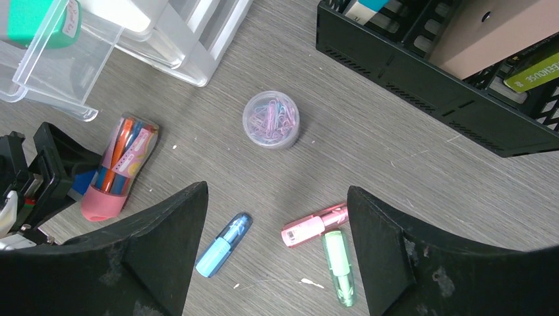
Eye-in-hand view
Prompt: Tell me the distance from the viewpoint to the rack seen at (x=507, y=120). [inches] Roughly is fine. Number only.
Response: 10

Prompt: What's the horizontal offset of the rack seen at (x=507, y=120) from the tool tip in this view? [inches] Roughly is fine. Number only. Use signs: + is right.
Response: 8

Prompt: Does the green eraser seen at (x=28, y=14) lie left or right of the jaws?
Response: left

Prompt: Estimate how far from the lens the green eraser seen at (x=28, y=14) is. [inches] Roughly is fine. Number only.
Response: 8

